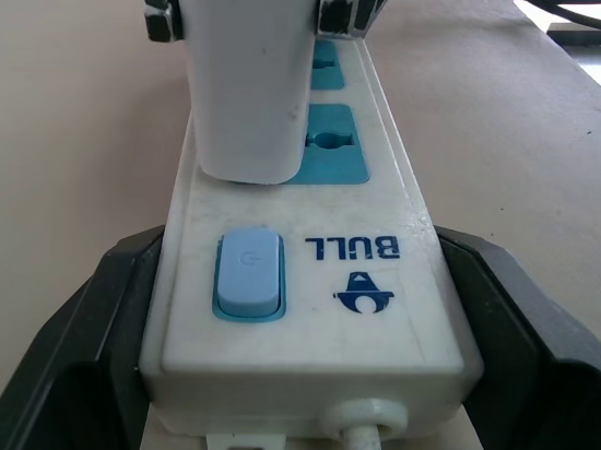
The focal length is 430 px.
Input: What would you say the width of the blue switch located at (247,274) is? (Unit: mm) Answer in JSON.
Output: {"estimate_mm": 12}
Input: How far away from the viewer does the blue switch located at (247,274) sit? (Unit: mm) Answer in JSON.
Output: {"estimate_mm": 79}
